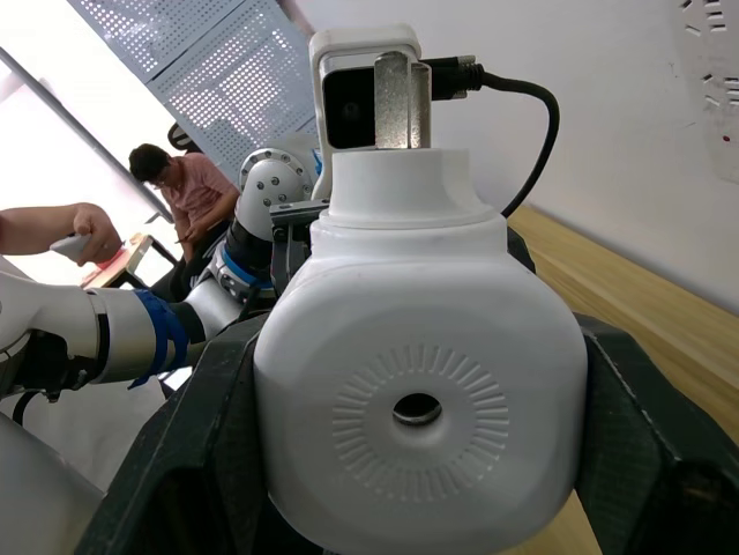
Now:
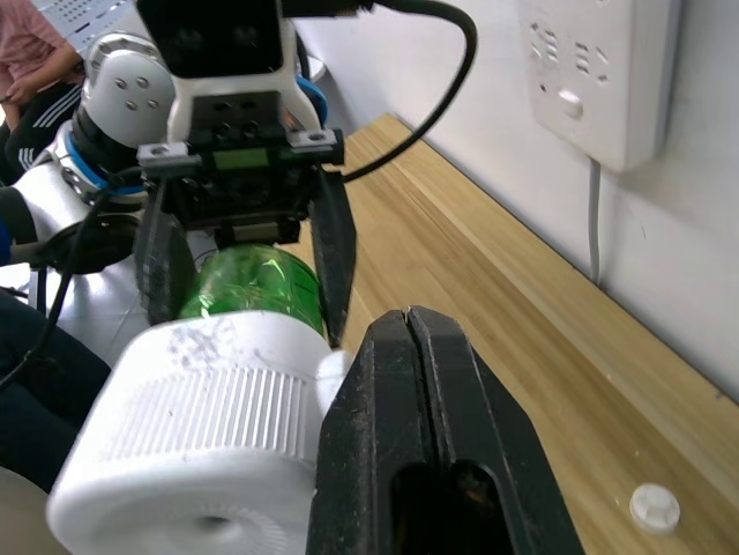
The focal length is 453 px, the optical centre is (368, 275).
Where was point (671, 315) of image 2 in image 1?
out of view
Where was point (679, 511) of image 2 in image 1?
out of view
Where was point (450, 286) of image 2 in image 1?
hidden
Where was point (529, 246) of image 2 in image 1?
[718, 324]
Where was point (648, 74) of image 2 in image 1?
out of view
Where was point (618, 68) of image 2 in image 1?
out of view
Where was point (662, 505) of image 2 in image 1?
out of view
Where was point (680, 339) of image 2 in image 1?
out of view
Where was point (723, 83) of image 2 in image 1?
out of view
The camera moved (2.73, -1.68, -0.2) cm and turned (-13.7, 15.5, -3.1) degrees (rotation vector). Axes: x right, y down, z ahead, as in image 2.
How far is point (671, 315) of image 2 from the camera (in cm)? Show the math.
In image 1: out of view, so can't triangulate
Depth by eye ≈ 33.7 cm
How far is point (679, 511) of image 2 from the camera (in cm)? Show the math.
In image 1: out of view, so can't triangulate
Depth by eye ≈ 28.2 cm
